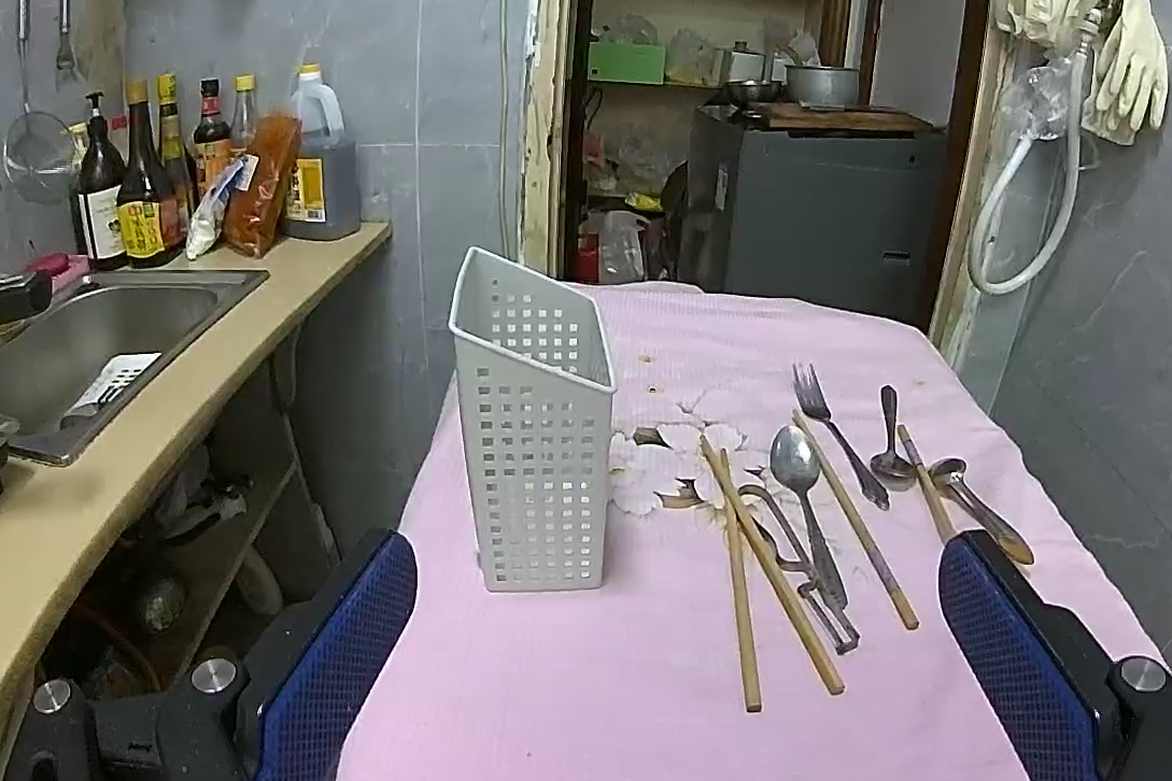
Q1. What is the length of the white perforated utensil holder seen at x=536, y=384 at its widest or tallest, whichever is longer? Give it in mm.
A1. 189 millimeters

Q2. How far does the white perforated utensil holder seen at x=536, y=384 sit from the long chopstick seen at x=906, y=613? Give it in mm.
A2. 254 millimeters

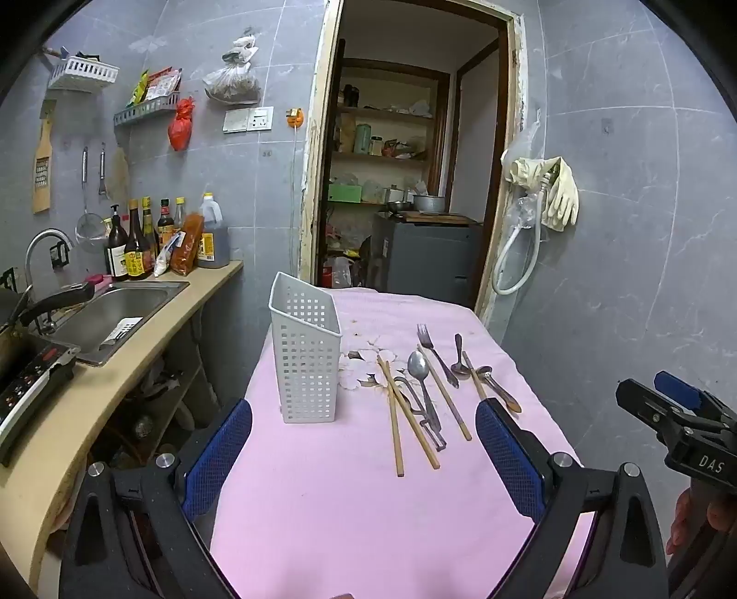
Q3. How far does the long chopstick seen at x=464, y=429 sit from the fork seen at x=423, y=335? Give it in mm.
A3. 254 millimeters

